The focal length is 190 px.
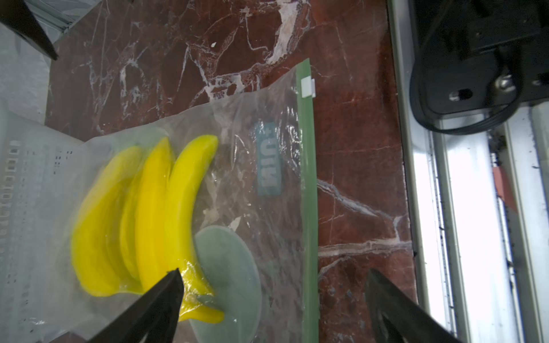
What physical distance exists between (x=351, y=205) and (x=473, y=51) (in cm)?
11.4

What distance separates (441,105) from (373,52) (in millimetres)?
63

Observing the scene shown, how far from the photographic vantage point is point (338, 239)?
15.2 cm

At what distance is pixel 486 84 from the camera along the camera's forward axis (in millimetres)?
113

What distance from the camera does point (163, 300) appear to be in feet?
0.26

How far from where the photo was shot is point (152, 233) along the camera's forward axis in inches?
7.85

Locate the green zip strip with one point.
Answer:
(308, 178)

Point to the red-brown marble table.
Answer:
(356, 166)

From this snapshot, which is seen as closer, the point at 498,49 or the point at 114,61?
the point at 498,49

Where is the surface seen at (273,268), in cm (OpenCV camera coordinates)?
(0.0, 8.3, 17.4)

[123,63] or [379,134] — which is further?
[123,63]

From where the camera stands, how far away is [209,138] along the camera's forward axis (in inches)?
8.06

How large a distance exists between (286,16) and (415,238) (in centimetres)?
21.2

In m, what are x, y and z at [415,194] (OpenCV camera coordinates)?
(0.098, 0.016, 0.132)

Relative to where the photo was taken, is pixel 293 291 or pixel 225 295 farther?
pixel 225 295

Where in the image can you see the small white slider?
(308, 86)

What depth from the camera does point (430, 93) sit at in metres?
0.12

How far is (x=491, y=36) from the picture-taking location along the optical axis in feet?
0.36

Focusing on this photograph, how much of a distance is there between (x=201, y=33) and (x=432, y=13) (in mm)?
237

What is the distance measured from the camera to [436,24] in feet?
0.41
